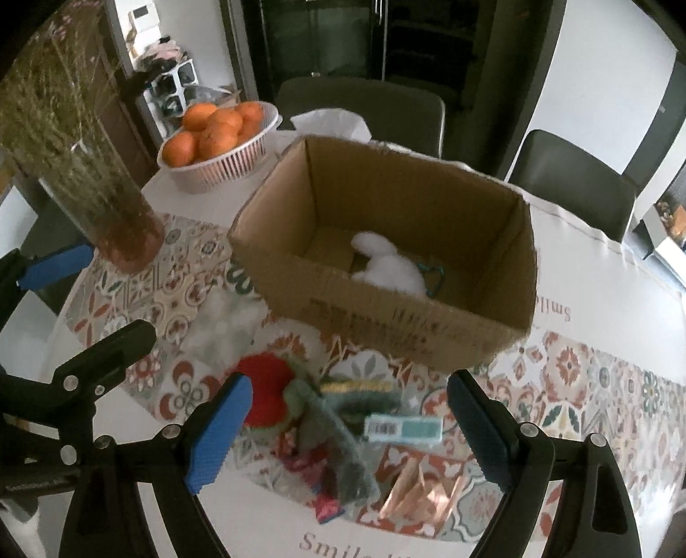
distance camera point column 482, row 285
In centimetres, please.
29.1 centimetres.

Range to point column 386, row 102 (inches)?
18.2 inches.

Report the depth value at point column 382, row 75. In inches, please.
43.5 inches.

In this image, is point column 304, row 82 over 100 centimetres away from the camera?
No.

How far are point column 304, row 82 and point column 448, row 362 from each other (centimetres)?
59.4 centimetres.

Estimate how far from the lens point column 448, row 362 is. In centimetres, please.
23.9 centimetres.

